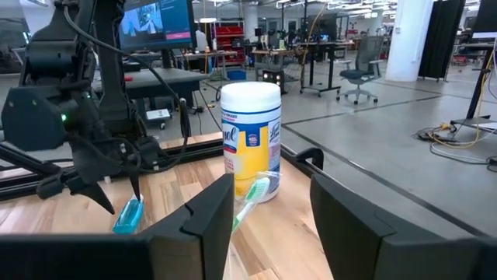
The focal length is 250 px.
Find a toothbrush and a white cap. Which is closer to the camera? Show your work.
Toothbrush: at (258, 191), depth ~ 24.3 cm
White cap: at (247, 96), depth ~ 40.8 cm
Comparison: 24.3 < 40.8
Answer: toothbrush
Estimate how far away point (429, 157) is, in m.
2.531
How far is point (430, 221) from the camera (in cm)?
168.9
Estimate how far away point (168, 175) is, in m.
0.592
